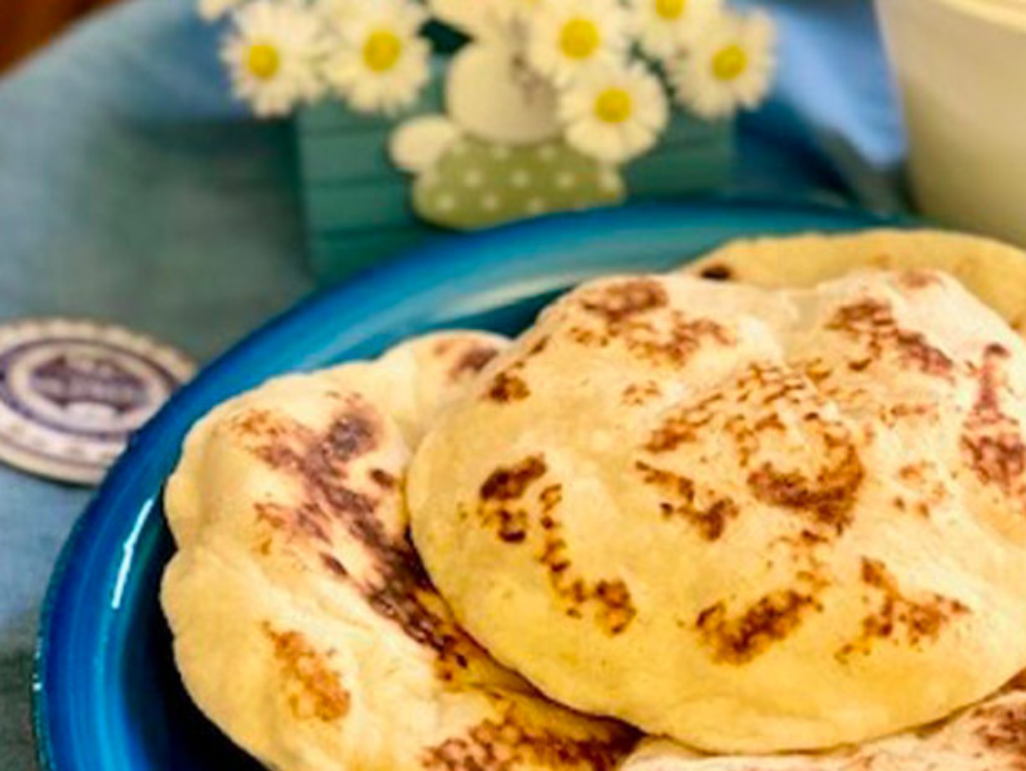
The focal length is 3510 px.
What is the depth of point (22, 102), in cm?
93.6
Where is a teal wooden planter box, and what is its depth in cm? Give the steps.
Location: (391, 194)
Edge pixels: (301, 194), (732, 161)
Span in pixels = √((732 - 301)² + (194 - 161)²) = 432 px
Actual span ≈ 10.9 cm
Depth = focal length · actual span / span in pixels = 3510 · 10.9 / 432 = 88.6 cm
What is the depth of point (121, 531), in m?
0.744
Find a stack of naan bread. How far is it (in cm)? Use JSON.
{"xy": [741, 674], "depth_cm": 68.7}
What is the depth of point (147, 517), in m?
0.748
